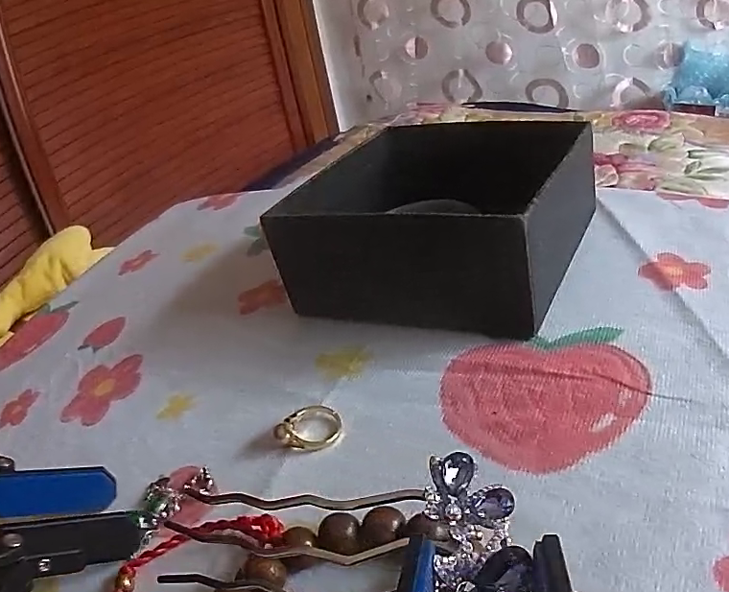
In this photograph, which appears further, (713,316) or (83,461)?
(83,461)

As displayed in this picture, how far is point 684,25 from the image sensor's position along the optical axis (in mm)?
1658

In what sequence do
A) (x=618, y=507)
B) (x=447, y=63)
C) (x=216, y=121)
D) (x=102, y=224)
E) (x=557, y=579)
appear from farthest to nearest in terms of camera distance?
(x=447, y=63), (x=216, y=121), (x=102, y=224), (x=618, y=507), (x=557, y=579)

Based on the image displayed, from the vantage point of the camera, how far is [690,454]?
16.5 centimetres

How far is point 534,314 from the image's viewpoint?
231 millimetres

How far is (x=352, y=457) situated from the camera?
207 millimetres

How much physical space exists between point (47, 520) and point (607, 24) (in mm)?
2119

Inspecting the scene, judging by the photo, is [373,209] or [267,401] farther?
[373,209]

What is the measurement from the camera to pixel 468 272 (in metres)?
0.233

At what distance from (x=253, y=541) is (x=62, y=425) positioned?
0.531ft

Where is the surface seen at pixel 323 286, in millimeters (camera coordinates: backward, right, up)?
(-280, -19, 5)

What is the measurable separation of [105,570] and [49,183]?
884mm

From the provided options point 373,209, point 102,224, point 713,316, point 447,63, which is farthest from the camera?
point 447,63

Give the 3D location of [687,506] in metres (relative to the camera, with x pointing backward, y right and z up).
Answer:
(-0.149, 0.096, -0.061)

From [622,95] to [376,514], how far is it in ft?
6.880

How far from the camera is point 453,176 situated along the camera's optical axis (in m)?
0.346

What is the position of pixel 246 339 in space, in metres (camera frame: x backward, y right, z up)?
(-0.298, -0.061, -0.020)

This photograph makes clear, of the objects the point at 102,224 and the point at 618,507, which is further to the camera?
the point at 102,224

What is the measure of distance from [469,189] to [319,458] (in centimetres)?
19.7

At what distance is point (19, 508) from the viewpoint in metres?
0.193

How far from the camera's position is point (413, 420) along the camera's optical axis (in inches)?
8.45

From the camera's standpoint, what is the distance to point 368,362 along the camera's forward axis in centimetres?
25.2

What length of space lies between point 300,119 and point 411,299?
132.5 cm
